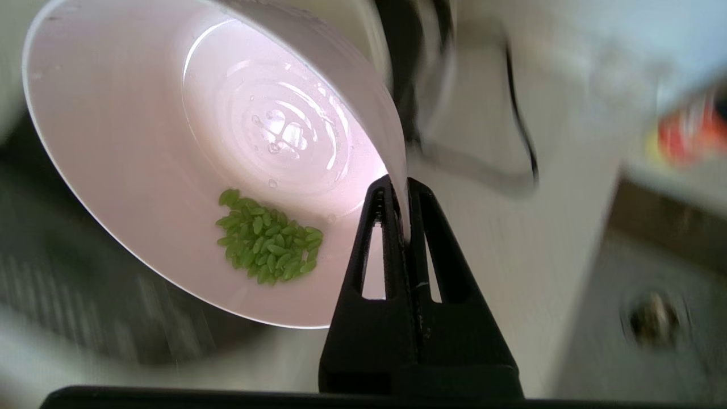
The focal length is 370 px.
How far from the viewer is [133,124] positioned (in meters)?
0.139

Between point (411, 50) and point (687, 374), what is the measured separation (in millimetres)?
712

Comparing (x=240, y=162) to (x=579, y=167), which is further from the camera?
(x=579, y=167)

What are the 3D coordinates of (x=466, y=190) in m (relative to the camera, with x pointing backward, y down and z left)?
(-0.441, -0.017, -0.121)

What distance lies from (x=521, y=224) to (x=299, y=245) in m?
0.350

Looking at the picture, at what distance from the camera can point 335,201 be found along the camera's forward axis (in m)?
0.168

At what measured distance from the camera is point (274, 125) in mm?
153

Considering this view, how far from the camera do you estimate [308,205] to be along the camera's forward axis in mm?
172

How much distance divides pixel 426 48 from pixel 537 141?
0.759 ft

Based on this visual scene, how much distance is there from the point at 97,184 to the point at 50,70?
0.140ft

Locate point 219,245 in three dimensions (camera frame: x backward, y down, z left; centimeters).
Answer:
(-16.5, 1.8, 6.6)

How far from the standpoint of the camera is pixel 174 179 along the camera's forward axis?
0.509ft

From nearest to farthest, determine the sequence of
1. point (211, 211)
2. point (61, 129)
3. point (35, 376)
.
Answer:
point (61, 129)
point (211, 211)
point (35, 376)

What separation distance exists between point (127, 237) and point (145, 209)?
13 millimetres

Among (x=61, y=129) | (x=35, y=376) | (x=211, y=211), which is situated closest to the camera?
(x=61, y=129)

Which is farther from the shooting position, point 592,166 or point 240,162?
point 592,166

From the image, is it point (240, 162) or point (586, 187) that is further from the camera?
point (586, 187)

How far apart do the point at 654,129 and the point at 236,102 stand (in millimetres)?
518

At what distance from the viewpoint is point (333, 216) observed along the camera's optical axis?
17.1cm

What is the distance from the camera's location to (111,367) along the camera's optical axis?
36.2cm

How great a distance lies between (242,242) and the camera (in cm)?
16.5

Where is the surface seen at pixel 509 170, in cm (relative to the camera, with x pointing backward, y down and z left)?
(-45.0, -4.3, -17.8)

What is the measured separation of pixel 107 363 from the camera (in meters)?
0.361
